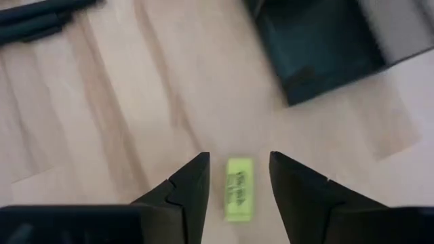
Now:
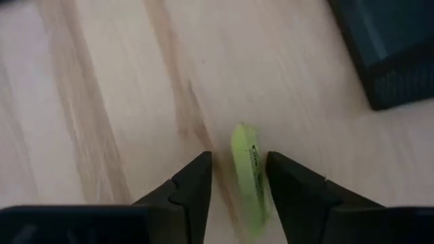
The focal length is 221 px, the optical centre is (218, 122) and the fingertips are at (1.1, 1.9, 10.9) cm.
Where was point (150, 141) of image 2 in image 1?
[153, 131]
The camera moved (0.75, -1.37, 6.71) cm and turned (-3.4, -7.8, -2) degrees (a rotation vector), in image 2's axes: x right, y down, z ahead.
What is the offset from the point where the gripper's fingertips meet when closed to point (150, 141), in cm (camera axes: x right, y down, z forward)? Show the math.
In image 1: (153, 131)
Lens distortion: small
Corrected for the turn = (153, 131) rotated by (3.4, 7.8, 2) degrees = (185, 116)
Shift in x = 185 − 150 = 35 px
Pixels from centre = 185 − 218 = -33 px
Depth = (focal length × move right − pixels from centre × move ahead) / shift = (221 × 0.75 − (-33) × 6.71) / 35 = (165.75 − (-221.43)) / 35 = 387.18 / 35 = 11.1 cm
Right of the camera = (x − centre x) × depth / focal length = (150 − 218) × 11.1 / 221 = -3.4 cm
Down from the camera = (y − centre y) × depth / focal length = (141 − 122) × 11.1 / 221 = 1.0 cm
From the fingertips = (right, down, depth) − fingertips = (-3.4, 1.0, 11.1) − (1.1, 1.9, 10.9) = (-4.5, -0.9, 0.2) cm
Would closing now pinch that exact spot? maybe
